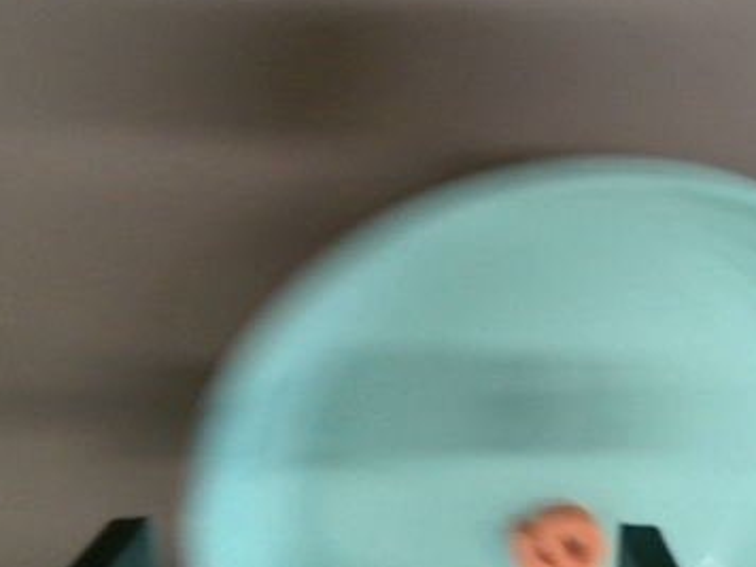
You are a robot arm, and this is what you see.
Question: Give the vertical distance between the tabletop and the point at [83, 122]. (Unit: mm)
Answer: 0 mm

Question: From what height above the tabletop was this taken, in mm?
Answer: 197 mm

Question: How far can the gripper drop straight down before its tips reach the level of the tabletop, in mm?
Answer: 62 mm

